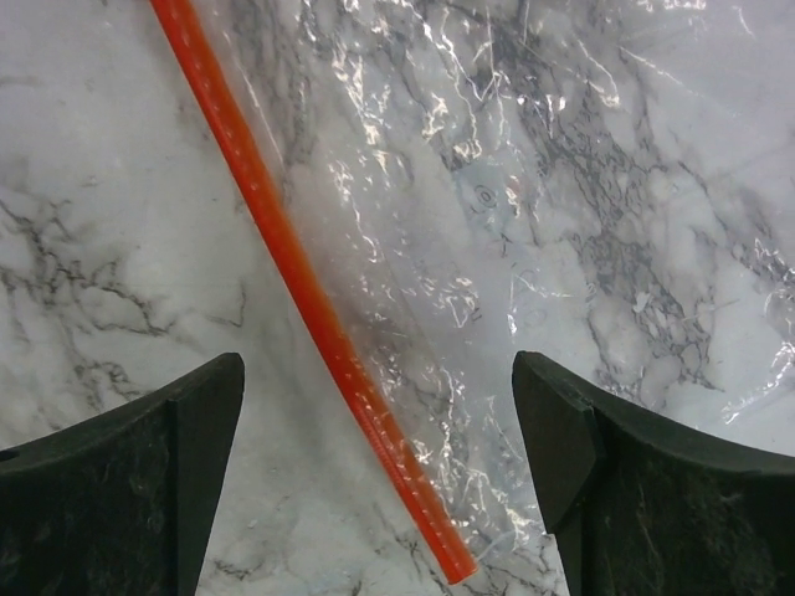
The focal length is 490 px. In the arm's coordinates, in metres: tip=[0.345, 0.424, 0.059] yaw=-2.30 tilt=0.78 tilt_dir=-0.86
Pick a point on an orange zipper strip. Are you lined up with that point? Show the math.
Orange zipper strip: pixel (377, 412)
Spot straight below the gripper: (367, 338)
Gap right in the picture ≈ 0.003 m
Gap up in the picture ≈ -0.028 m
Picture right, in the arm's axes = (cos(yaw), sin(yaw)) = (cos(-2.30), sin(-2.30)) = (-0.666, -0.746)
Picture up, in the arm's axes = (-sin(yaw), cos(yaw)) = (0.746, -0.666)
Move = gap right · picture right + gap up · picture up = 0.003 · (-0.666, -0.746) + (-0.028) · (0.746, -0.666) = (-0.023, 0.016) m
Target = tip + move = (0.345, 0.424) + (-0.023, 0.016) = (0.322, 0.440) m
Length of the move = √((-0.023)² + 0.016²) = 0.028 m
Lined up (within 0.02 m)? 0.028 ≥ 0.02, so no
